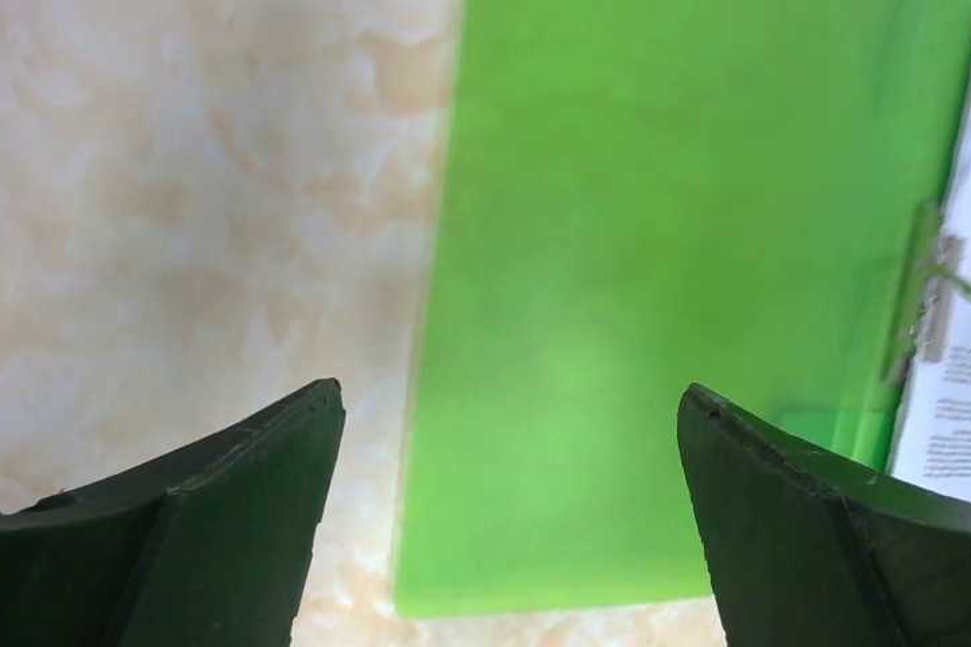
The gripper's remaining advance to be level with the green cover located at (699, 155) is 13.9 centimeters.
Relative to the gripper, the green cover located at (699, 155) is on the right.
